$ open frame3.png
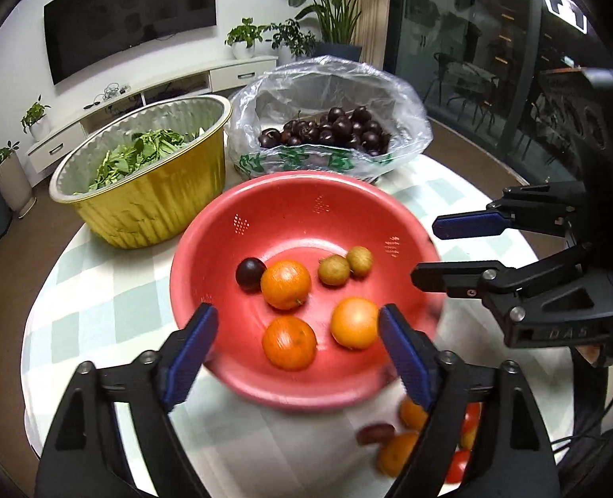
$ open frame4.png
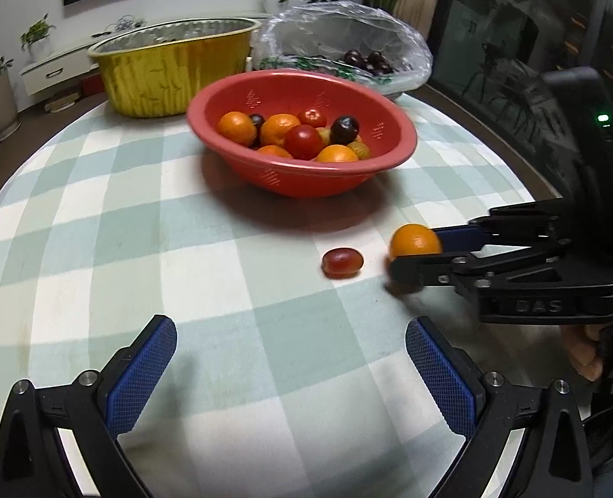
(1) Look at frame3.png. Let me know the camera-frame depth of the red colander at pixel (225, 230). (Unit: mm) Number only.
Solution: 201
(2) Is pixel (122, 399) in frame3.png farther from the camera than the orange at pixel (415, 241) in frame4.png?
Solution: no
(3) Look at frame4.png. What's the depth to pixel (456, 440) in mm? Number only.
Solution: 123
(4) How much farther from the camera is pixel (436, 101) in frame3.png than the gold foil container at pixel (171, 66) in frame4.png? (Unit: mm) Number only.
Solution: 1743
